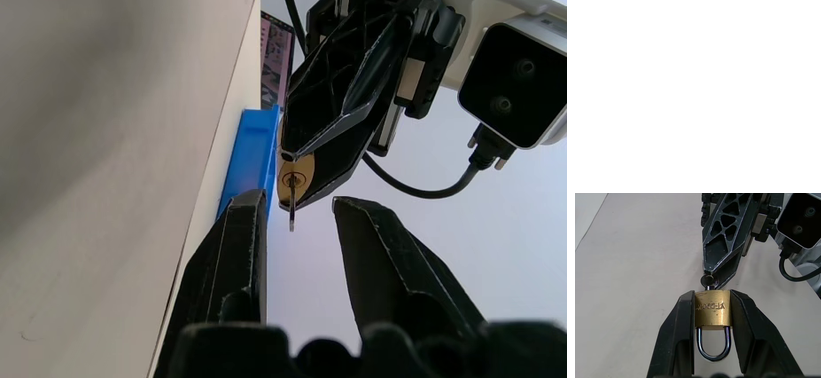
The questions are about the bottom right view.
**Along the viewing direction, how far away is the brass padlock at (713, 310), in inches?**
3.7

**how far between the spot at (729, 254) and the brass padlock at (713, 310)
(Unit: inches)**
1.4

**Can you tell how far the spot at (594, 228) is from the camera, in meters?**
0.338

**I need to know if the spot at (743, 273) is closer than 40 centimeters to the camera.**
yes

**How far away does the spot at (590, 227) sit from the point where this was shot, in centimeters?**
34.2

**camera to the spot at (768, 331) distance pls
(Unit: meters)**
0.065

